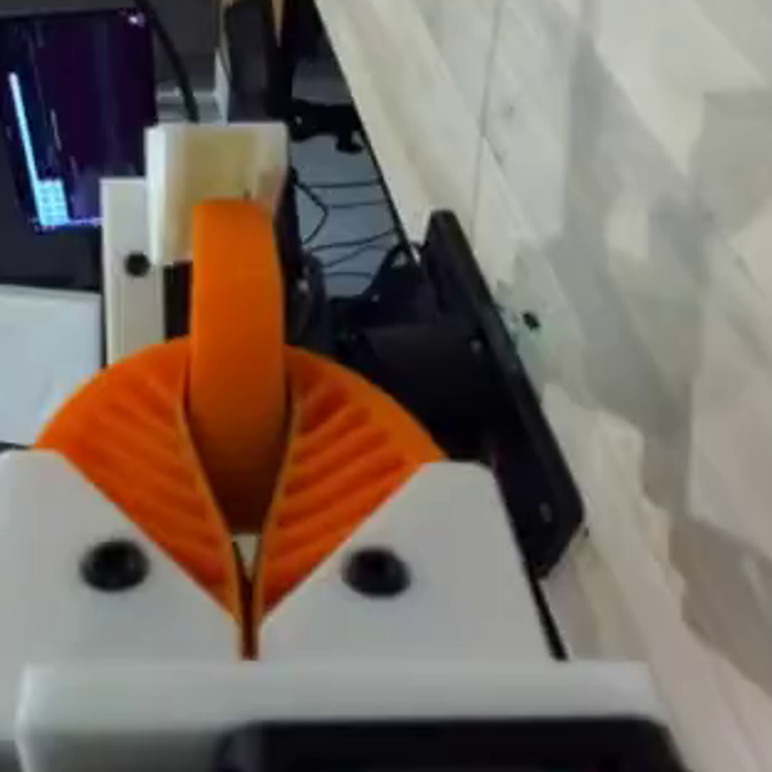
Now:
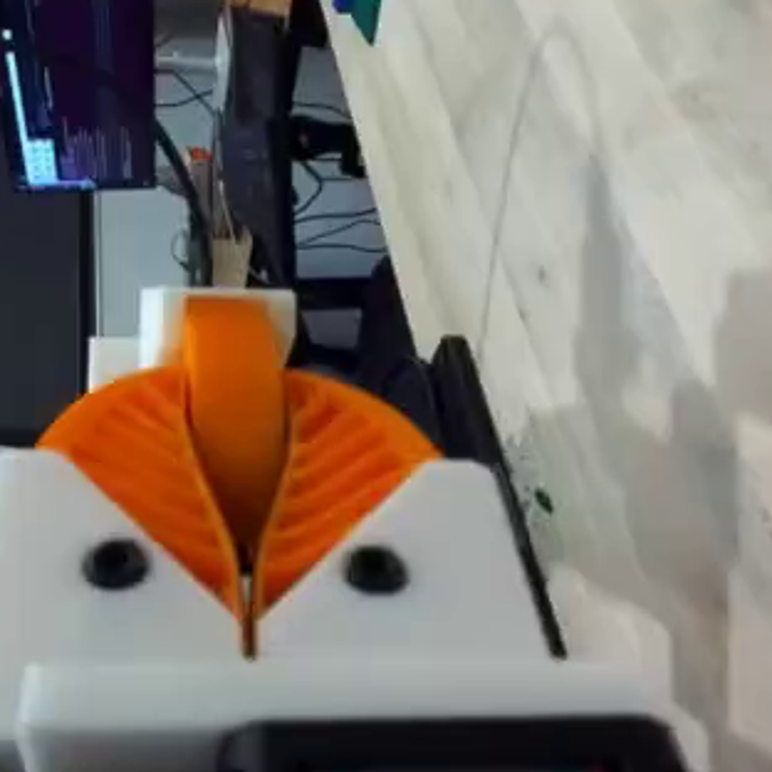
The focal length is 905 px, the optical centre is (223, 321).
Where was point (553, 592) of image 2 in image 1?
[546, 406]
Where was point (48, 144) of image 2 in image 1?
[58, 184]
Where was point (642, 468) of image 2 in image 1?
[609, 240]
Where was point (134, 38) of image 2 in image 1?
[134, 73]
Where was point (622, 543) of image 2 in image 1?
[599, 320]
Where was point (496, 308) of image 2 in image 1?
[482, 176]
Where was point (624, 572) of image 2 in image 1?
[603, 346]
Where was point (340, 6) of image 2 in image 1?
out of view
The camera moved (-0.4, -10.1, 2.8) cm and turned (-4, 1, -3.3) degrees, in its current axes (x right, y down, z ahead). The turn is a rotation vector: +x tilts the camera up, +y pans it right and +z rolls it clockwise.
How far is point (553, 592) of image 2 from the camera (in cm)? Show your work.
Same point in image 1: (546, 406)
Lens distortion: small
With the camera's turn undone = (546, 406) rotated by (4, -1, 3.3) degrees = (523, 360)
Shift in y = 360 - 592 = -232 px
Pixels from centre = 360 - 321 = 39 px
Depth = (focal length · move down - pixels from centre · move ahead) / shift = (905 · (-10.1) - 39 · 2.8) / (-232) = (-9140.5 - 109.2) / (-232) = -9249.7 / (-232) = 39.9 cm
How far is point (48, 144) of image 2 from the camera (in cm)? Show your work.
Same point in image 1: (58, 184)
Lens distortion: small
With the camera's turn undone = (58, 184) rotated by (4, -1, 3.3) degrees = (49, 108)
Shift in y = 108 - 144 = -36 px
Pixels from centre = 108 - 321 = -213 px
Depth = (focal length · move down - pixels from centre · move ahead) / shift = (905 · (-10.1) - (-213) · 2.8) / (-36) = (-9140.5 - (-596.4)) / (-36) = -8544.1 / (-36) = 237.3 cm
